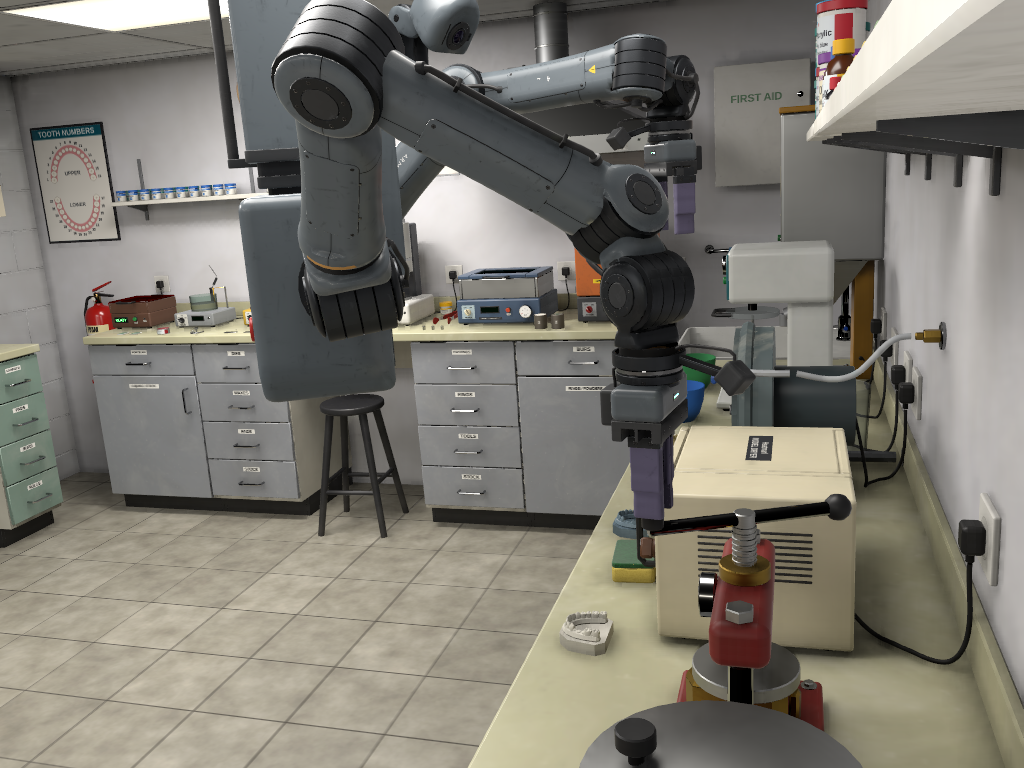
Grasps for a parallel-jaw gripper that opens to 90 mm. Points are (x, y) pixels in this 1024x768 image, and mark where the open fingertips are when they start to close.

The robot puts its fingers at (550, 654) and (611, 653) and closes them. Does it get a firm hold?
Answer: No

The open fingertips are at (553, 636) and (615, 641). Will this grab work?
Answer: Yes

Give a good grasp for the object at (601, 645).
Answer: [[552, 637], [619, 635]]

